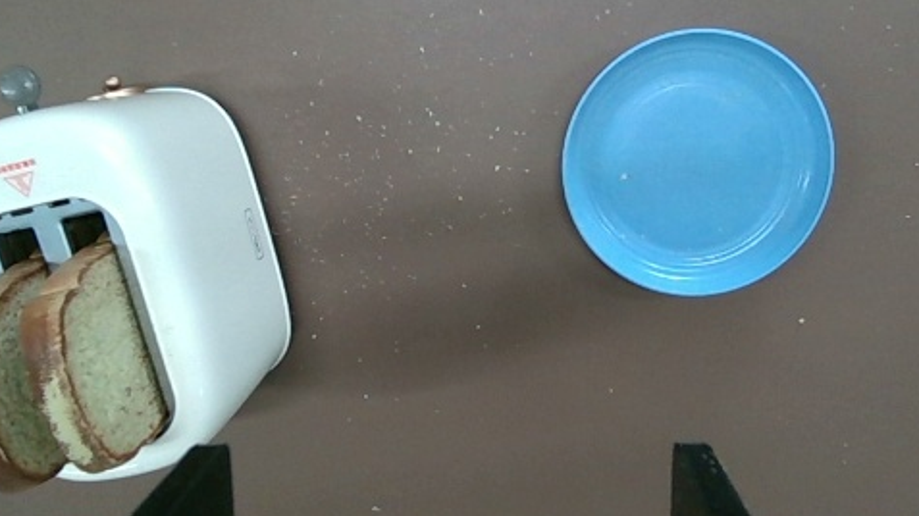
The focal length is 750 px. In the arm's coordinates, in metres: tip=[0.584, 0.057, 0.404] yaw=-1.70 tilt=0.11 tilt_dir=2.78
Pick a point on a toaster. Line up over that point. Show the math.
Toaster: at (145, 168)
Where the gripper would land: (501, 156)
Error right in the picture ≈ -0.197 m
Error up in the picture ≈ 0.023 m
Picture right, in the arm's axes = (cos(yaw), sin(yaw)) = (cos(-1.70), sin(-1.70)) = (-0.129, -0.992)
Picture up, in the arm's axes = (-sin(yaw), cos(yaw)) = (0.992, -0.129)
Move = error right · picture right + error up · picture up = -0.197 · (-0.129, -0.992) + 0.023 · (0.992, -0.129) = (0.048, 0.192) m
Target = tip + move = (0.584, 0.057) + (0.048, 0.192) = (0.632, 0.249) m
Distance to move = √(0.048² + 0.192²) = 0.198 m
Lined up to begin with (within 0.02 m)? 0.198 ≥ 0.02, so no
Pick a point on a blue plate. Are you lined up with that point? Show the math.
Blue plate: at (698, 145)
Where the gripper would land: (501, 156)
Error right in the picture ≈ 0.147 m
Error up in the picture ≈ 0.007 m
Picture right, in the arm's axes = (cos(yaw), sin(yaw)) = (cos(-1.70), sin(-1.70)) = (-0.129, -0.992)
Picture up, in the arm's axes = (-sin(yaw), cos(yaw)) = (0.992, -0.129)
Move = error right · picture right + error up · picture up = 0.147 · (-0.129, -0.992) + 0.007 · (0.992, -0.129) = (-0.012, -0.147) m
Target = tip + move = (0.584, 0.057) + (-0.012, -0.147) = (0.572, -0.090) m
Distance to move = √((-0.012)² + (-0.147)²) = 0.147 m
Lined up (within 0.02 m)? 0.147 ≥ 0.02, so no
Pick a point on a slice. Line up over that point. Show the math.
Slice: at (85, 353)
Where the gripper would land: (501, 156)
Error right in the picture ≈ -0.203 m
Error up in the picture ≈ -0.059 m
Picture right, in the arm's axes = (cos(yaw), sin(yaw)) = (cos(-1.70), sin(-1.70)) = (-0.129, -0.992)
Picture up, in the arm's axes = (-sin(yaw), cos(yaw)) = (0.992, -0.129)
Move = error right · picture right + error up · picture up = -0.203 · (-0.129, -0.992) + (-0.059) · (0.992, -0.129) = (-0.032, 0.209) m
Target = tip + move = (0.584, 0.057) + (-0.032, 0.209) = (0.552, 0.266) m
Distance to move = √((-0.032)² + 0.209²) = 0.211 m
Lined up to begin with (within 0.02 m)? 0.211 ≥ 0.02, so no
